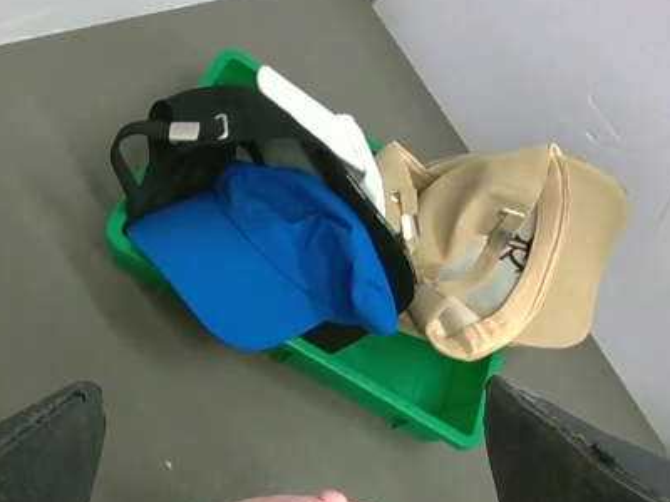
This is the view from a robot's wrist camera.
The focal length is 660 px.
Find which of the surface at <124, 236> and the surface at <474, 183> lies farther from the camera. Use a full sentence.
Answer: When the surface at <124, 236> and the surface at <474, 183> are compared by camera distance, the farther is the surface at <474, 183>.
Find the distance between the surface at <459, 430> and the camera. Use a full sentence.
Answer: Relative to the camera, the surface at <459, 430> sits at a depth of 59.4 centimeters.
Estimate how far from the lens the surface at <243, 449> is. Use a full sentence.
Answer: The z-distance from the camera to the surface at <243, 449> is 53.8 centimeters.
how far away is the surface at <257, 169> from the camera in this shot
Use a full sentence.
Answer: In this image, the depth of the surface at <257, 169> is roughly 55.4 centimeters.
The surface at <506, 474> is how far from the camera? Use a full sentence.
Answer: The estimated depth of the surface at <506, 474> from the camera is 13.2 centimeters.
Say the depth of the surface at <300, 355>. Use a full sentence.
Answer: Looking through the camera, the surface at <300, 355> is about 54.0 centimeters away.
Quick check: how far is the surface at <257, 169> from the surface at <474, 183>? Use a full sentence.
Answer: The surface at <474, 183> lies at a distance from the surface at <257, 169> of about 19.3 centimeters.
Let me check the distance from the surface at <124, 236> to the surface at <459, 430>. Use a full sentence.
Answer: The distance of the surface at <124, 236> from the surface at <459, 430> is about 34.1 centimeters.
